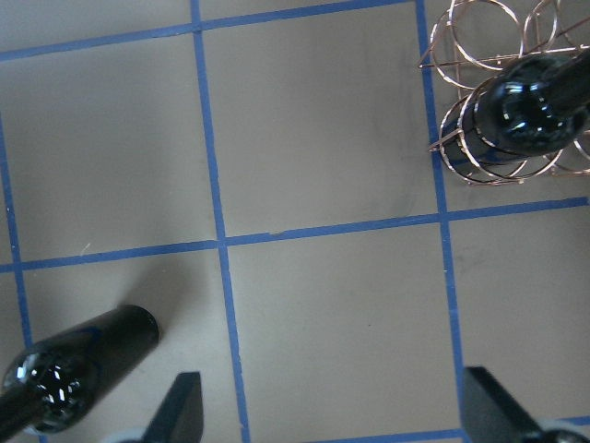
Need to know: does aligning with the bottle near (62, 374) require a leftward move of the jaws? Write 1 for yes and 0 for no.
1
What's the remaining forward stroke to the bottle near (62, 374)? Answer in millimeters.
160 millimeters
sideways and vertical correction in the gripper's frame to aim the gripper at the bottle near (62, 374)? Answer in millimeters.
left: 192 millimeters, down: 73 millimeters
